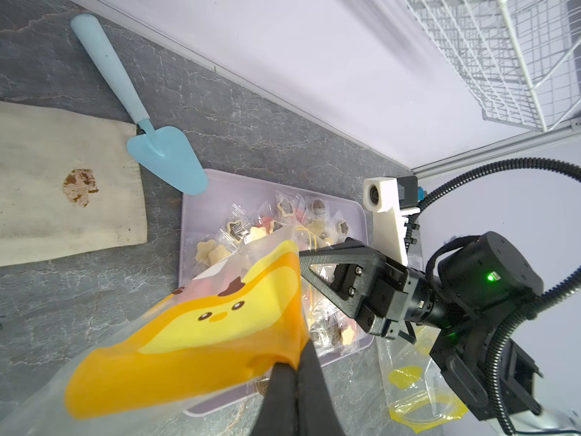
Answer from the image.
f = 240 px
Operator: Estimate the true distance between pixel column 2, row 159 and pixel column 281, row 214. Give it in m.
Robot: 0.299 m.
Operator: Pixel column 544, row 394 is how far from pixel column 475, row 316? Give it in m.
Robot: 0.083 m.
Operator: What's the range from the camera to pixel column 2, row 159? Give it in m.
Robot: 0.208 m.
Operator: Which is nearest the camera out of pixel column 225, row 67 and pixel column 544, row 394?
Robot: Pixel column 544, row 394.
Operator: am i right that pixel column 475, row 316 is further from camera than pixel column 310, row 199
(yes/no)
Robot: No.
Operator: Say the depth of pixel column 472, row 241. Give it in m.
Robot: 0.230 m.
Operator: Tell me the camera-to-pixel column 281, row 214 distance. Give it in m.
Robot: 0.392 m.
